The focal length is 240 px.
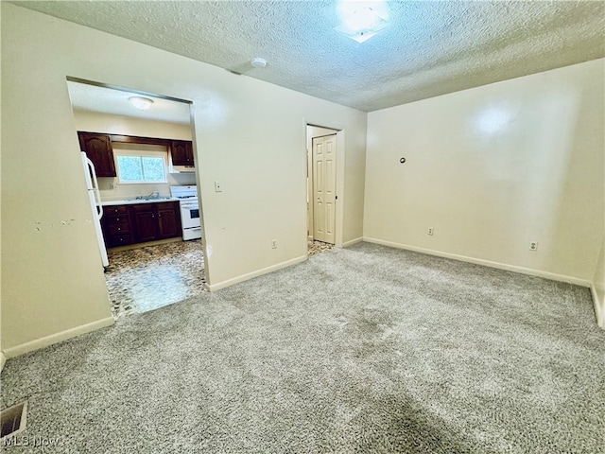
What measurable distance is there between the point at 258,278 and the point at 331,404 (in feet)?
6.51

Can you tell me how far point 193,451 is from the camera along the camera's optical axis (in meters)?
1.16

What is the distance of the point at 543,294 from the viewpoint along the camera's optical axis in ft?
8.64

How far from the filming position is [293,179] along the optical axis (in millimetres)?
3480

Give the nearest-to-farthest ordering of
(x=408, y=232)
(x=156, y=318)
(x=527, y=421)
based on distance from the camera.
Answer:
1. (x=527, y=421)
2. (x=156, y=318)
3. (x=408, y=232)

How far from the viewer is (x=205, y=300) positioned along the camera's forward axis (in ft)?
8.66

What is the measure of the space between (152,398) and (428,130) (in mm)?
4530

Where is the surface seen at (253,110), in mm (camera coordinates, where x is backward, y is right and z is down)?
(-2910, -593, -1421)

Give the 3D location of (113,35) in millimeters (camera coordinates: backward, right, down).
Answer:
(-1965, -1550, -1573)

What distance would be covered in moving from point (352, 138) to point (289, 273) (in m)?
2.65

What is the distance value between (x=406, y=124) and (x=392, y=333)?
3446mm

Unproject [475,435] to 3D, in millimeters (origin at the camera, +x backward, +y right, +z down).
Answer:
(-1212, 879, 1057)

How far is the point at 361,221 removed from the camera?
4891 mm

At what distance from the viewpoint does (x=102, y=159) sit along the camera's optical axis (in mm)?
4336

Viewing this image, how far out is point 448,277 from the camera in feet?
10.2

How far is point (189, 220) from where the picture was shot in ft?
16.4

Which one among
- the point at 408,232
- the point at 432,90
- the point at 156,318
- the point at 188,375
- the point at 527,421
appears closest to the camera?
the point at 527,421

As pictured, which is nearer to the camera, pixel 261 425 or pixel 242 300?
pixel 261 425

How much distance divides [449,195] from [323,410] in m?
3.56

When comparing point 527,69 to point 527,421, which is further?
point 527,69

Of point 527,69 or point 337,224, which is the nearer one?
point 527,69

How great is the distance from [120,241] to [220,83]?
3.52 meters

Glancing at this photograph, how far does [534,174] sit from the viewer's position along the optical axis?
9.76 feet
